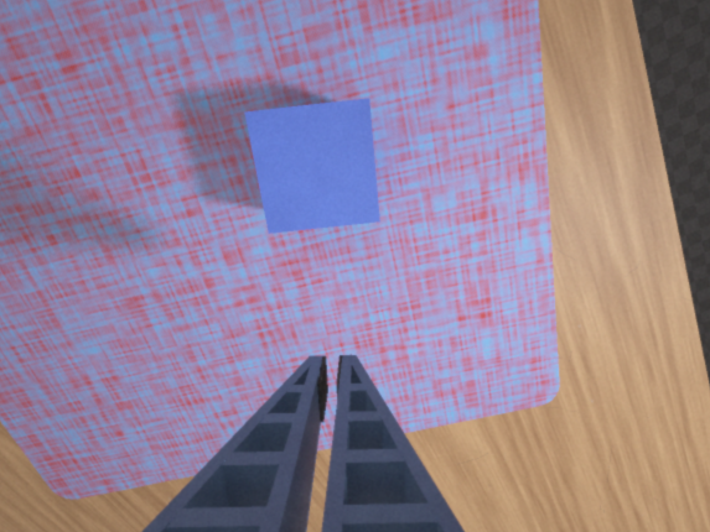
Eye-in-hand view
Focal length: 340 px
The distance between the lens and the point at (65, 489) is 27.4 cm.
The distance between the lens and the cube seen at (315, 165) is 14.6 cm.
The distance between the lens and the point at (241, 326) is 22.8 cm.
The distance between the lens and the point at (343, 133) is 14.1 cm.
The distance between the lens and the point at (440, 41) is 17.5 cm.
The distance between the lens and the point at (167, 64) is 17.8 cm.
